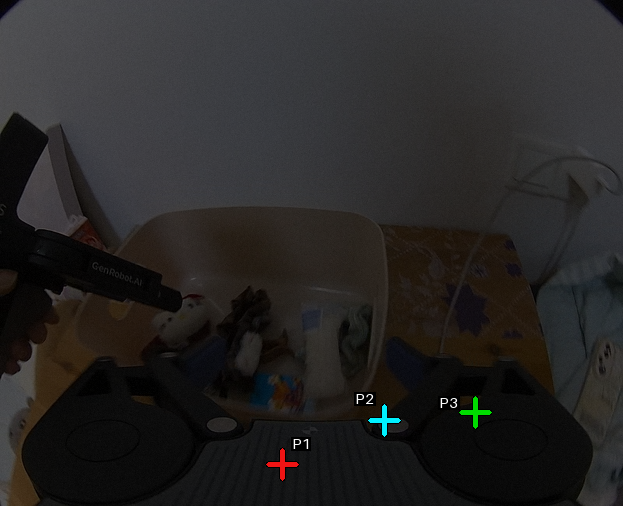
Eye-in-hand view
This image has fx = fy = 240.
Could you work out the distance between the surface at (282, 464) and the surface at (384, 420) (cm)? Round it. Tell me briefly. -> The distance from the surface at (282, 464) to the surface at (384, 420) is 3 centimeters.
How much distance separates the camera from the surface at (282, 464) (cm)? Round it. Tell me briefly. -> The surface at (282, 464) appears at a camera distance of 4 centimeters.
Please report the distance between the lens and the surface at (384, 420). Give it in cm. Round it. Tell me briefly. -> The camera sees the surface at (384, 420) at a depth of 5 centimeters.
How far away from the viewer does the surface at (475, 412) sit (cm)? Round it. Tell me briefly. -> The z-distance from the camera to the surface at (475, 412) is 5 centimeters.
